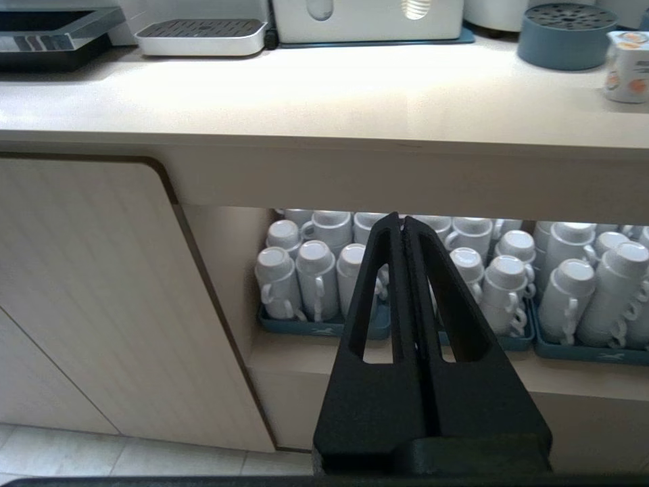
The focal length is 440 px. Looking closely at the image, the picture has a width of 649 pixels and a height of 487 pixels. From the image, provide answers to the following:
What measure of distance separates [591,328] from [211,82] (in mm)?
749

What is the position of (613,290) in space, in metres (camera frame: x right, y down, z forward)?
(0.482, 0.078, 0.692)

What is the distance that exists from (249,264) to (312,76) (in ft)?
1.221

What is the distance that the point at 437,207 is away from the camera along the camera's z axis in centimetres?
49.8

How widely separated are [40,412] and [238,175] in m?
0.991

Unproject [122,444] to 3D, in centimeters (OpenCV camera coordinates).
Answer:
(-51.7, 52.0, 117.6)

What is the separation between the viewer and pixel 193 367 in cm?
84.0

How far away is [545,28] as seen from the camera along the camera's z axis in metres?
0.537

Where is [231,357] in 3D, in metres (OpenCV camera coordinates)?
(-0.161, 0.200, 0.788)

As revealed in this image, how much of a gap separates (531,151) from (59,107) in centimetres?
55.9

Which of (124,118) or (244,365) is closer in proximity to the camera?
(124,118)

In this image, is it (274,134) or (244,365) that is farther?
(244,365)

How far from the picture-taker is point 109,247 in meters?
0.639

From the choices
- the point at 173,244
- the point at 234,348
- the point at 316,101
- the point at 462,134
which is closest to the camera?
the point at 462,134

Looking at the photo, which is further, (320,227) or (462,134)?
(320,227)

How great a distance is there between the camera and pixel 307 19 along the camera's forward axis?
65.3 centimetres

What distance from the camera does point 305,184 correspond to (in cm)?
51.3

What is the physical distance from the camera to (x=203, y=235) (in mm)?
642

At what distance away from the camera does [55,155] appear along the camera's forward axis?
1.815 ft

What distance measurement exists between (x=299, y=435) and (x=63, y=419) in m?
0.605

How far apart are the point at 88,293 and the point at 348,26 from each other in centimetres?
57.5

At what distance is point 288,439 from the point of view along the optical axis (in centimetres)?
104.5

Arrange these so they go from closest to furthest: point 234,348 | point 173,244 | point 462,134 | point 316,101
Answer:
point 462,134 < point 316,101 < point 173,244 < point 234,348
